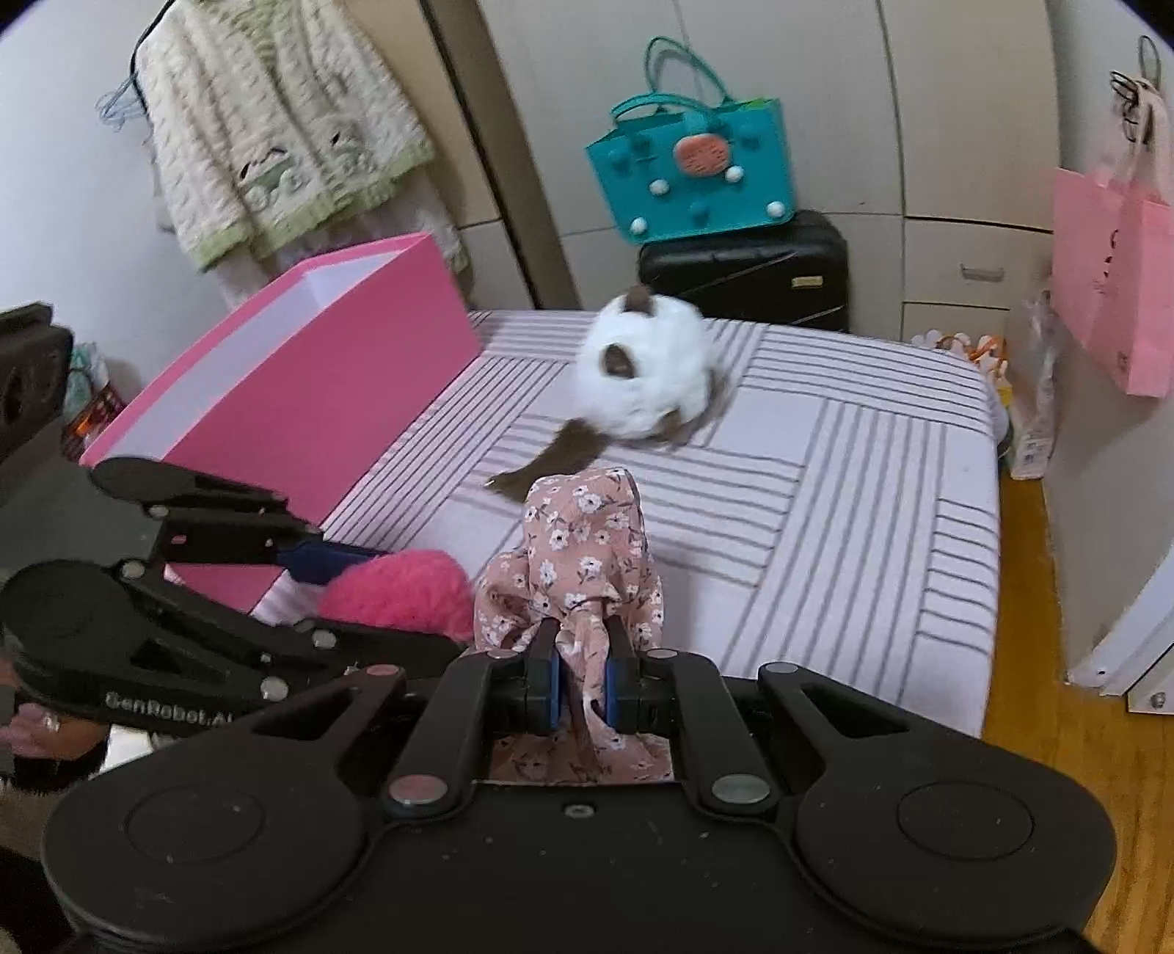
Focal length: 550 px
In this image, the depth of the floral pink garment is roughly 14 cm.
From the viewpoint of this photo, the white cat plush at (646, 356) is 25 cm away.
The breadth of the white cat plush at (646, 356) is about 7 cm.
